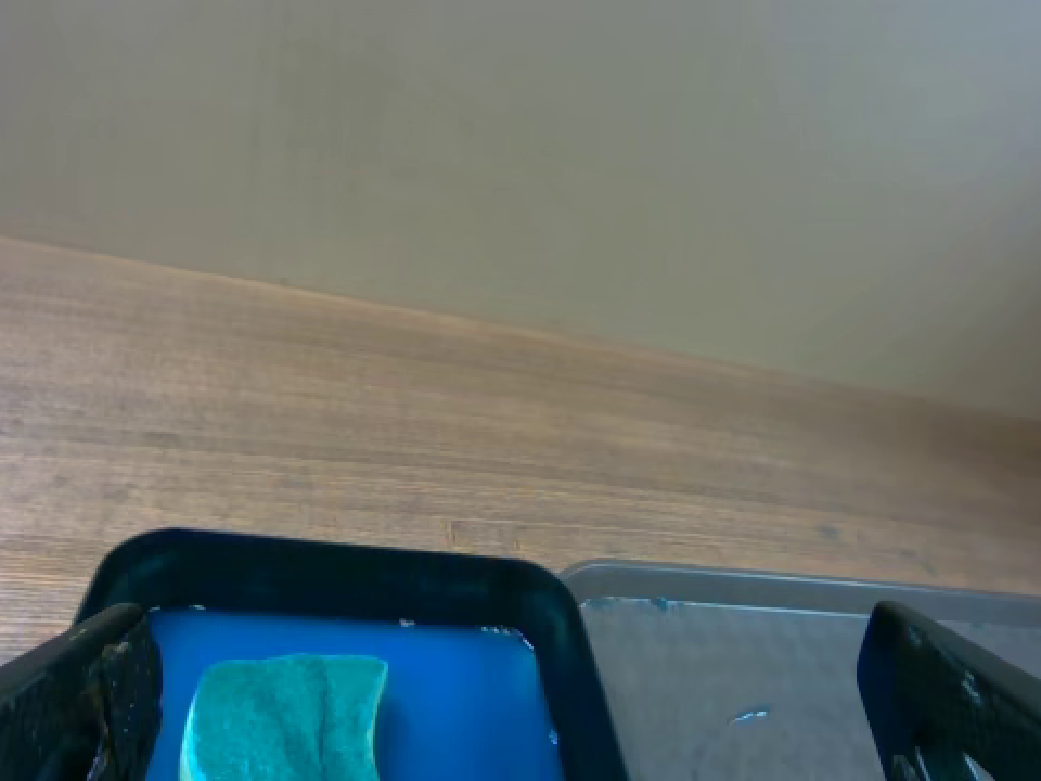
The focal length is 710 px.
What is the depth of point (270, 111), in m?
0.519
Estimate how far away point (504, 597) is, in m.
0.317
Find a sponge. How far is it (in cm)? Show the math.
Pixel: (280, 717)
Edge pixels: (187, 718), (374, 718)
Size in the image = 374 − 187 = 187 px
True size ≈ 5.9 cm
Distance = focal length × true size / size in the image = 710 × 5.9 / 187 = 22.4 cm
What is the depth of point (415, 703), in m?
0.279
